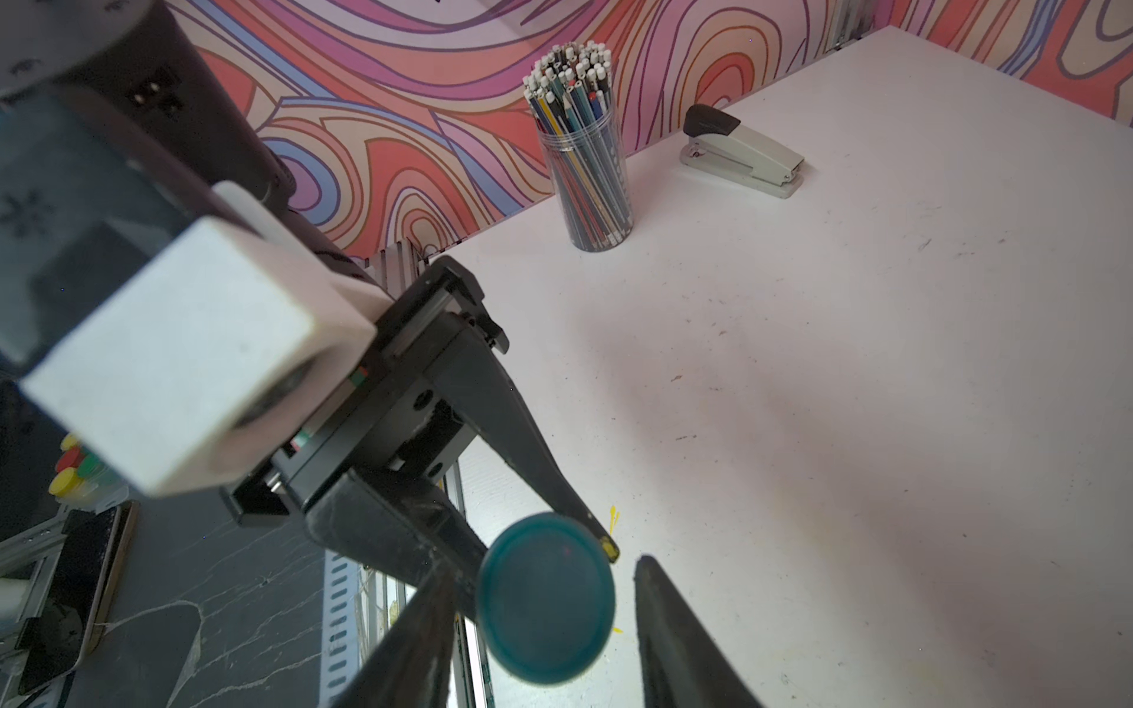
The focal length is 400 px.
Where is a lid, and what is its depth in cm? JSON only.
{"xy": [546, 604], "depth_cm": 9.4}
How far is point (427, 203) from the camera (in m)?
0.62
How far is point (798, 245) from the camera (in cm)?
41.1
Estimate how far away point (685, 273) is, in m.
0.44
